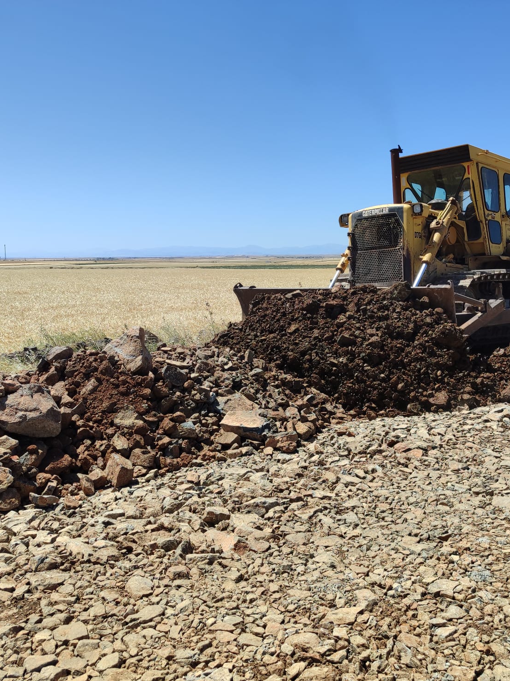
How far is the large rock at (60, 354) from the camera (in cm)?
728.9
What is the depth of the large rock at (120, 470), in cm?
561.7
